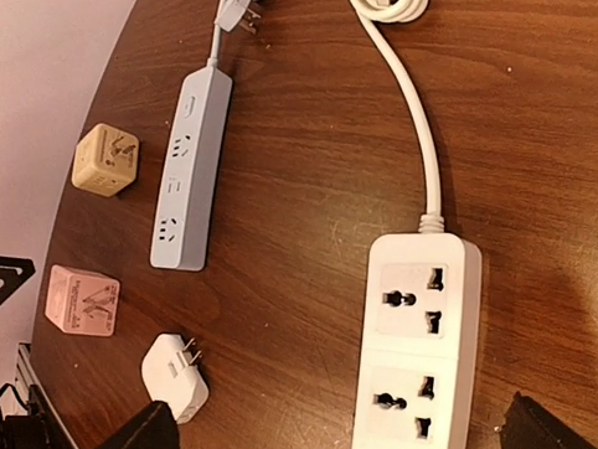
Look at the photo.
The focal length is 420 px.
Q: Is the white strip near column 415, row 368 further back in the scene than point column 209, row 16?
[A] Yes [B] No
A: [B]
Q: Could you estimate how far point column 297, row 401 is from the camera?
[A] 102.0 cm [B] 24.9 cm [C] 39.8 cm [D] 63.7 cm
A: [B]
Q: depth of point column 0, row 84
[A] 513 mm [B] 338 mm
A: [A]
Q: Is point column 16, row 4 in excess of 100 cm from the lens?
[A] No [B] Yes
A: [A]
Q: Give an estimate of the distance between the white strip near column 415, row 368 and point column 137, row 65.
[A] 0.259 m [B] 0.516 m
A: [B]
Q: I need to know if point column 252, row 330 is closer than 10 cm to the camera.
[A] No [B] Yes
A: [A]
